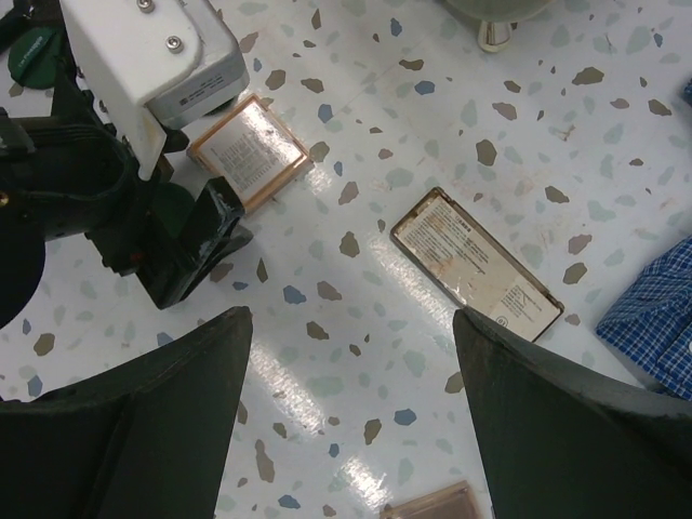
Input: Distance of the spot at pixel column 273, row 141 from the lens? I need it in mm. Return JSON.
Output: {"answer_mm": 325}
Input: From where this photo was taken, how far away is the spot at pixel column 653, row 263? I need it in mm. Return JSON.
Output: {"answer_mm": 303}
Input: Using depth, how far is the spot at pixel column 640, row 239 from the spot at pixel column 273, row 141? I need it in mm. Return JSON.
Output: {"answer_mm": 288}
